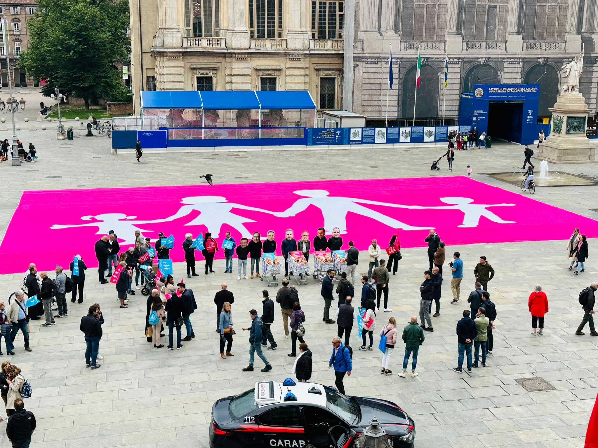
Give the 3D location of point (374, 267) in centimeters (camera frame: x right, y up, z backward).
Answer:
(219, -127, -2045)

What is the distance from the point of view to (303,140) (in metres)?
48.7

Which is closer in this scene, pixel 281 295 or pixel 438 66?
pixel 281 295

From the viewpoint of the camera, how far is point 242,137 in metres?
47.7

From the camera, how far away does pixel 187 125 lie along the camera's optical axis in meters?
48.3

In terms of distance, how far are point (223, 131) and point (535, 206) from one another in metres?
23.8

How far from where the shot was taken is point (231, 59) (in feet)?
178

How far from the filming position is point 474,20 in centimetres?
5338

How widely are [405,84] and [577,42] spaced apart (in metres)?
14.2

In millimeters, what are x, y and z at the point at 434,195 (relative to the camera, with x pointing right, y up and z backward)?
(6167, 1300, -32031)

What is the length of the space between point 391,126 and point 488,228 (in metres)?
29.2

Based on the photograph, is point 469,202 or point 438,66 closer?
point 469,202

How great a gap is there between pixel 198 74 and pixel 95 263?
34911 mm

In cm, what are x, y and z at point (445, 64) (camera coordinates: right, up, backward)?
(1061, 1154, -5081)

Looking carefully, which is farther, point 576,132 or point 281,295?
point 576,132

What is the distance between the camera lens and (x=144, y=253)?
64.3ft

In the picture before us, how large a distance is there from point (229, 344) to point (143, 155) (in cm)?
3040

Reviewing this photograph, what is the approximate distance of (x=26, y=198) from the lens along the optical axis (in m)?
30.6

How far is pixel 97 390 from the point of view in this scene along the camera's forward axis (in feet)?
44.4

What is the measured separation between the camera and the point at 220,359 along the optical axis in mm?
15023

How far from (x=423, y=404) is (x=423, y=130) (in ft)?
125

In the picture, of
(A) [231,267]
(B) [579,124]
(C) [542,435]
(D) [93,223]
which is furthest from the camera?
(B) [579,124]

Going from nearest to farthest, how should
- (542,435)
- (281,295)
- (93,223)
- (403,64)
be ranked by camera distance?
(542,435) < (281,295) < (93,223) < (403,64)
